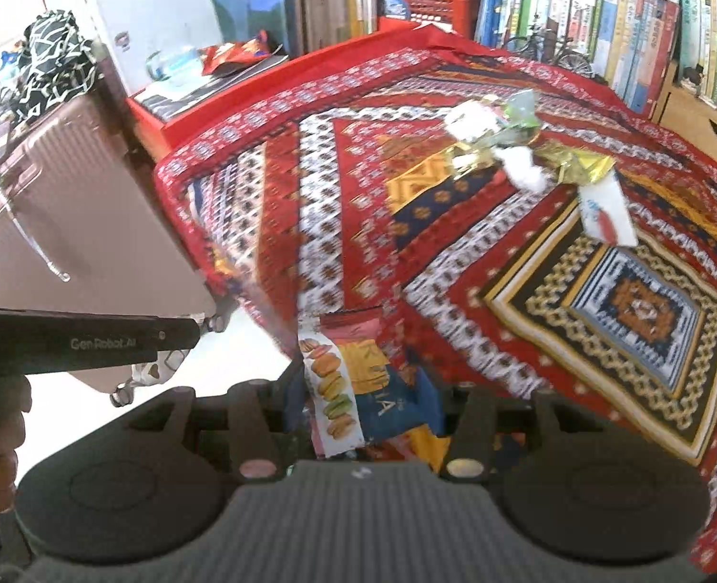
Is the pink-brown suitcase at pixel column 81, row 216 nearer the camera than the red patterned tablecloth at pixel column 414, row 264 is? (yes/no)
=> No
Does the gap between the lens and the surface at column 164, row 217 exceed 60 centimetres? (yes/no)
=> Yes
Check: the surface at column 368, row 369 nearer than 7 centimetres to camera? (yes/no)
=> No
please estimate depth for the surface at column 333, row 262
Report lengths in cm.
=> About 28.3 centimetres
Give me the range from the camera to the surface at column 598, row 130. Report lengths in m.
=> About 0.375 metres
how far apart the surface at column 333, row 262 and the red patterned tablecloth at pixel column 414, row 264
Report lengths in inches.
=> About 2.5 inches
